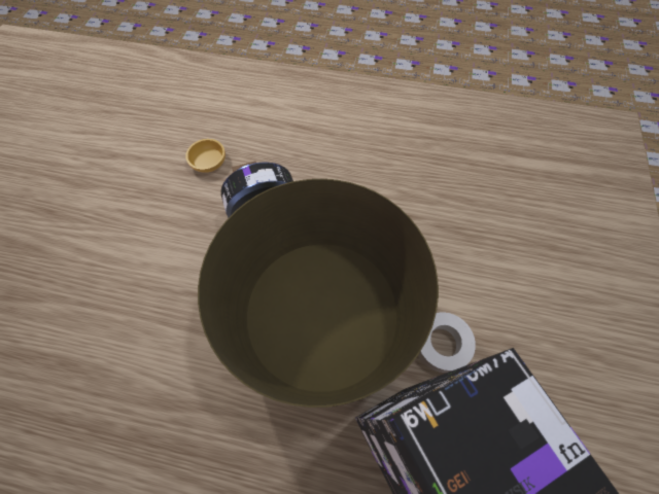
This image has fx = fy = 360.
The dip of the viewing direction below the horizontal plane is 65°.
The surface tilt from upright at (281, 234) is 12°.
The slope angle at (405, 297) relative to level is 76°.
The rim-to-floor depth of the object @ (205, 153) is 1.3 cm.
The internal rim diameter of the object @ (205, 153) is 4.7 cm.
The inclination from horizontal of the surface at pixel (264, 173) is 16°.
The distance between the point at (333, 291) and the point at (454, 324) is 13.5 cm.
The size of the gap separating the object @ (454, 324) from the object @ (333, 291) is 1.5 cm.
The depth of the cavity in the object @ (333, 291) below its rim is 11.0 cm.
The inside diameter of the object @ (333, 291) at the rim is 19.7 cm.
